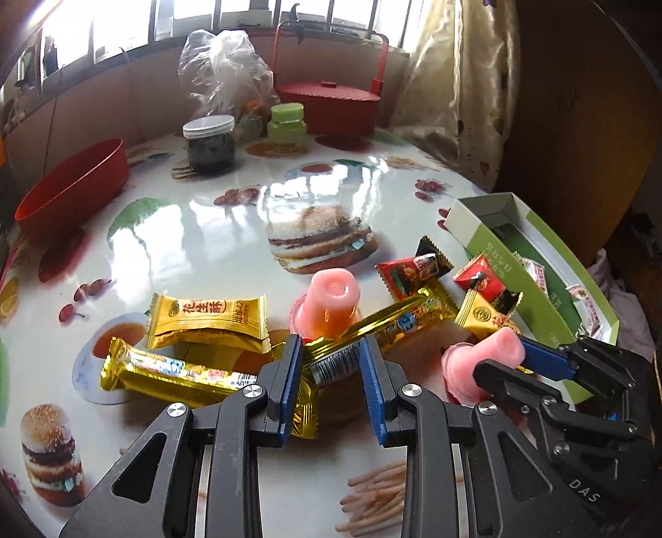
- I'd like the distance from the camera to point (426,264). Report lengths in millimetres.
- 177 mm
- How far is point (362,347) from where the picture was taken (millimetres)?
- 110 mm
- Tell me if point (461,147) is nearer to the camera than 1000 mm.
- yep
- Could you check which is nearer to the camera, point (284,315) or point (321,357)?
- point (321,357)
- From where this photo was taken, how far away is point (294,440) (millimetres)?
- 115 mm
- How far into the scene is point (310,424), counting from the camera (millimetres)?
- 109 mm
